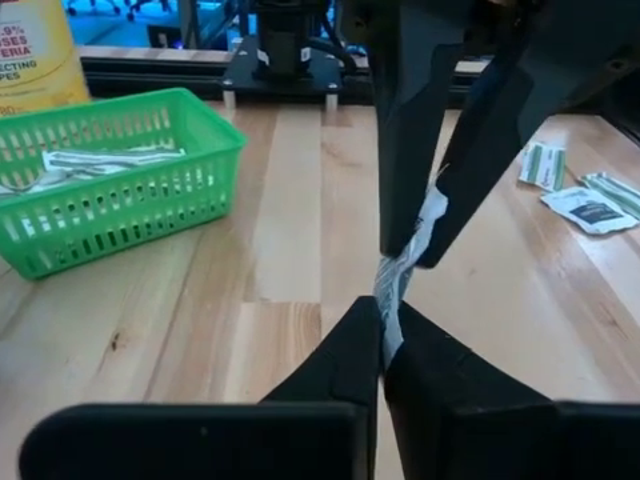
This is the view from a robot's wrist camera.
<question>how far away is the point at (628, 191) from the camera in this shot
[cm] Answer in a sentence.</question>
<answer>In this image, the depth of the point at (628, 191) is roughly 34.3 centimeters.</answer>
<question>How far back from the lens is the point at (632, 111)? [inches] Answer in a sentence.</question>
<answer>The point at (632, 111) lies at roughly 5.2 inches from the camera.</answer>
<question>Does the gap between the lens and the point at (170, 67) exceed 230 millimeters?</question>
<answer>Yes</answer>
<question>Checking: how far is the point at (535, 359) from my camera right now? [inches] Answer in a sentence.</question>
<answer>The camera is separated from the point at (535, 359) by 8.4 inches.</answer>
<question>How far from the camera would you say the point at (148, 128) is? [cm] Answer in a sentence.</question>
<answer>The distance from the camera to the point at (148, 128) is 34.2 centimeters.</answer>
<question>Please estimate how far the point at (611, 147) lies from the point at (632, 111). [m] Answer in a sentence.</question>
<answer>The 3D distance between the point at (611, 147) and the point at (632, 111) comes to 0.351 meters.</answer>
